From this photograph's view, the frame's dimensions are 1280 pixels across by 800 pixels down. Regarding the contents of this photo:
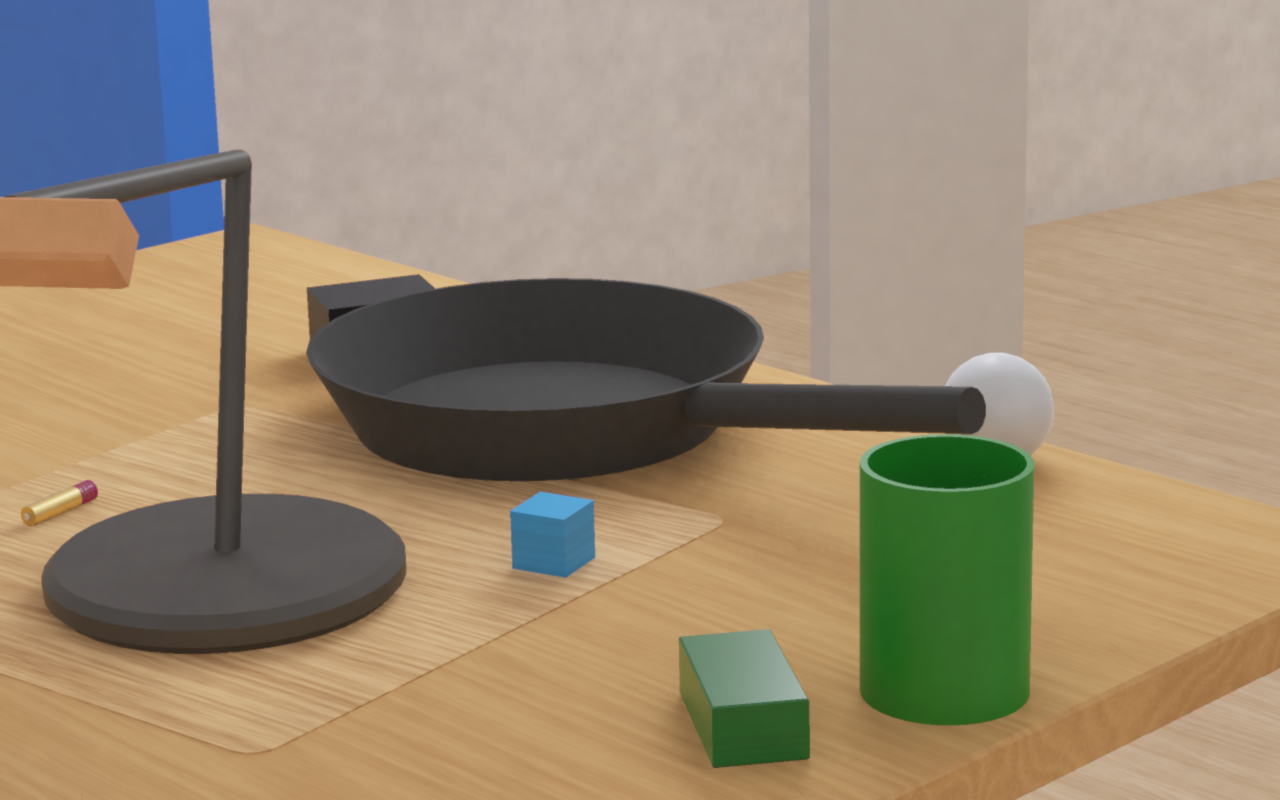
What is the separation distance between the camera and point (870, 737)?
1.147m

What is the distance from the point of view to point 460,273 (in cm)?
460.7

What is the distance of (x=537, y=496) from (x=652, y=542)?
6.1cm

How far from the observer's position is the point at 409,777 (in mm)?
1122

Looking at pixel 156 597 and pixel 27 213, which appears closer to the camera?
pixel 27 213

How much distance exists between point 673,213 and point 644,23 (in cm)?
32.7

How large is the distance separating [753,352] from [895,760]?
1.313ft

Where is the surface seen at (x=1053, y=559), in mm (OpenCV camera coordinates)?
(190, 73, 1327)

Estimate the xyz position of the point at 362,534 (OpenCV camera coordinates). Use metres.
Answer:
(-0.127, 0.062, 1.325)

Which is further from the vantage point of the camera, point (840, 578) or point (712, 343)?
point (712, 343)

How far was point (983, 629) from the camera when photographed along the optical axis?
1145 millimetres

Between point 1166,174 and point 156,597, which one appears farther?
point 1166,174

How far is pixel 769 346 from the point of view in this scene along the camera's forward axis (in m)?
4.541

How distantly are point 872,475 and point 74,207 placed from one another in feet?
1.084

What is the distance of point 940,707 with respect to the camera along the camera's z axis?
3.786 feet

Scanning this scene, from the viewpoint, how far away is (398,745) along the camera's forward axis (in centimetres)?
115.0

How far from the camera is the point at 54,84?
3.074 meters
